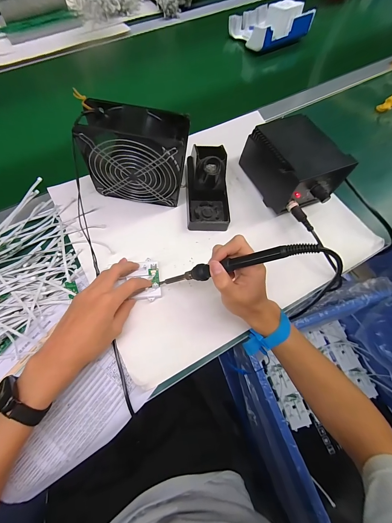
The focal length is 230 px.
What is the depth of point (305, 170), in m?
0.373
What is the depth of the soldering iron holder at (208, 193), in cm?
41.4
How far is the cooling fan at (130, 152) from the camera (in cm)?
37.9
